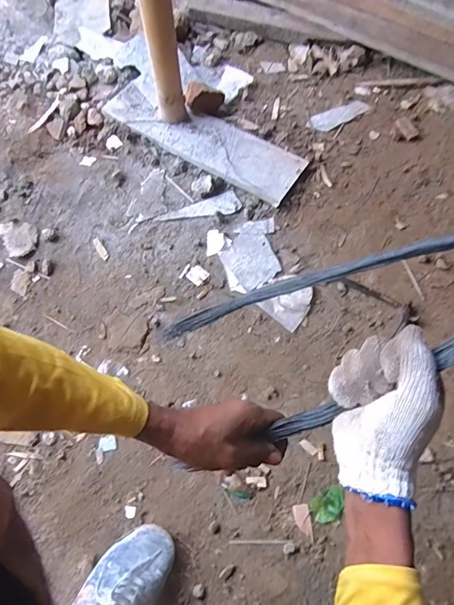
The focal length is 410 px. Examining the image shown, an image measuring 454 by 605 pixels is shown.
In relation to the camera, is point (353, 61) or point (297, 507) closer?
point (297, 507)

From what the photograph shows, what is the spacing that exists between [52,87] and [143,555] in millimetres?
1179

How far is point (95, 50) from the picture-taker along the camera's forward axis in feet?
3.93

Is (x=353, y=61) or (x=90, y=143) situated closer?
(x=90, y=143)

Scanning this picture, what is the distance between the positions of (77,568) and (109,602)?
11.6 cm

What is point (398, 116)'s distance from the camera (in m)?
1.16

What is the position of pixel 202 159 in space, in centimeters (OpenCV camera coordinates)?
(-6.2, -36.7, 105.3)

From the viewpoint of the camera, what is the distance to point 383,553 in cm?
30.9

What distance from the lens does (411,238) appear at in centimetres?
97.4

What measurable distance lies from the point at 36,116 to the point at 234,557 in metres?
1.16

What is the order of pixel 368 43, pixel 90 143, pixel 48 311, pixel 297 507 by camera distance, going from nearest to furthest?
pixel 297 507
pixel 48 311
pixel 90 143
pixel 368 43

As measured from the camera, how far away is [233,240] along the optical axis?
0.96 meters

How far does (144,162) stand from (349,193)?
532mm

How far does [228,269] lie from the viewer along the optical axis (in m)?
0.93

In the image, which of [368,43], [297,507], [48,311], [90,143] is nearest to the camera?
[297,507]

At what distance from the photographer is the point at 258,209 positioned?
1006 millimetres

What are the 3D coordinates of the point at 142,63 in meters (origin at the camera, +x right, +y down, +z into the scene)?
(-0.244, -0.692, 1.186)

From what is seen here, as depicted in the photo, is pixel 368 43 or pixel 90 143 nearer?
pixel 90 143

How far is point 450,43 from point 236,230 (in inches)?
31.75

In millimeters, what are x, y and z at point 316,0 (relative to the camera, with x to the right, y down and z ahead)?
(265, -897, 1219)

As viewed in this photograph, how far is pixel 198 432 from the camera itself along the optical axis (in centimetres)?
40.0

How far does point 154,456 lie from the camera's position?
0.76 meters

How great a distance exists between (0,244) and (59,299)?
0.20m
